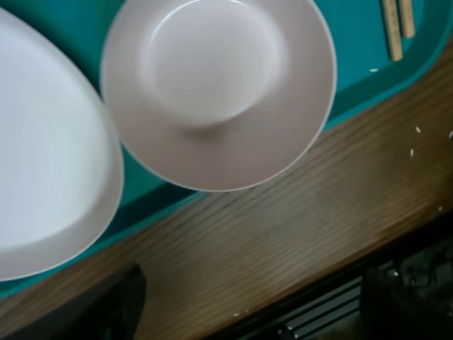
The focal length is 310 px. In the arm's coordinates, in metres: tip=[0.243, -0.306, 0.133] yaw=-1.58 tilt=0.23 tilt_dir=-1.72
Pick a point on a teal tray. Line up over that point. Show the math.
Teal tray: at (71, 22)
Going straight down, the gripper lands at: (209, 132)
Offset right in the picture: about -0.073 m
Offset up in the picture: about 0.067 m
Picture right, in the arm's axes = (cos(yaw), sin(yaw)) = (cos(-1.58), sin(-1.58)) = (-0.009, -1.000)
Picture up, in the arm's axes = (-sin(yaw), cos(yaw)) = (1.000, -0.009)
Move = offset right * picture right + offset up * picture up = -0.073 * (-0.009, -1.000) + 0.067 * (1.000, -0.009) = (0.068, 0.072) m
Target = tip + move = (0.243, -0.306) + (0.068, 0.072) = (0.311, -0.234) m
Distance to move = sqrt(0.068^2 + 0.072^2) = 0.099 m
Already lined up (within 0.02 m)? 0.099 >= 0.02, so no
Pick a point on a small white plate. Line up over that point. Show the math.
Small white plate: at (220, 65)
Going straight down, the gripper lands at: (209, 132)
Offset right in the picture: about 0.010 m
Offset up in the picture: about 0.042 m
Picture right, in the arm's axes = (cos(yaw), sin(yaw)) = (cos(-1.58), sin(-1.58)) = (-0.009, -1.000)
Picture up, in the arm's axes = (-sin(yaw), cos(yaw)) = (1.000, -0.009)
Move = offset right * picture right + offset up * picture up = 0.010 * (-0.009, -1.000) + 0.042 * (1.000, -0.009) = (0.042, -0.010) m
Target = tip + move = (0.243, -0.306) + (0.042, -0.010) = (0.285, -0.316) m
Distance to move = sqrt(0.042^2 + (-0.010)^2) = 0.043 m
Already lined up (within 0.02 m)? 0.043 >= 0.02, so no
